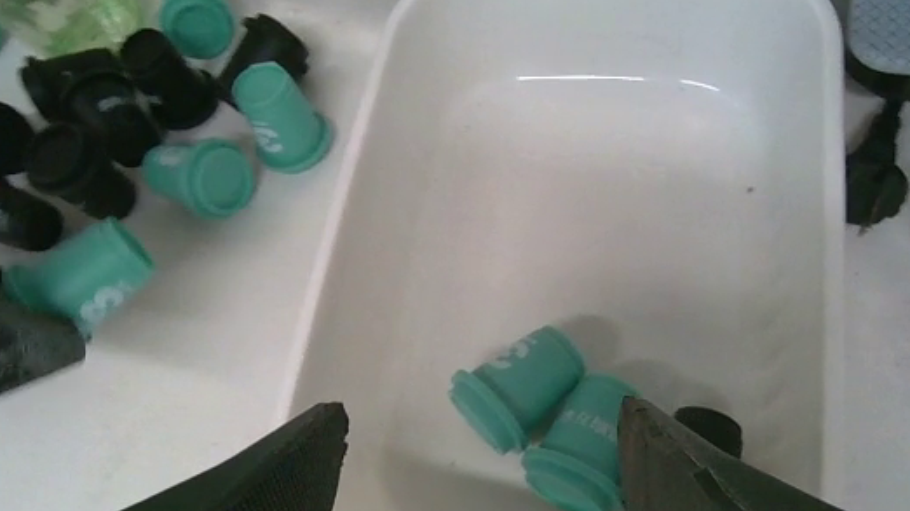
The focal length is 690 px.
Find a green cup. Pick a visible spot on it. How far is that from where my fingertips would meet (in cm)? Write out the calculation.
Where the fingertips would meet: pixel (454, 421), depth ≈ 14.9 cm
Green cup: pixel (86, 278), depth ≈ 23.3 cm
Ahead = object depth - fingertip depth = 23.3 - 14.9 = 8.4 cm
Right of the fingertips ≈ -13.0 cm
Down from the fingertips ≈ -3.9 cm
Distance = sqrt(ahead^2 + right^2 + down^2) = sqrt(8.4^2 + (-13.0)^2 + (-3.9)^2) = 16.0 cm
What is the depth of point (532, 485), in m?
0.236
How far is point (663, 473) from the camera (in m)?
0.113
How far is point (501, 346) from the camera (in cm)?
27.3
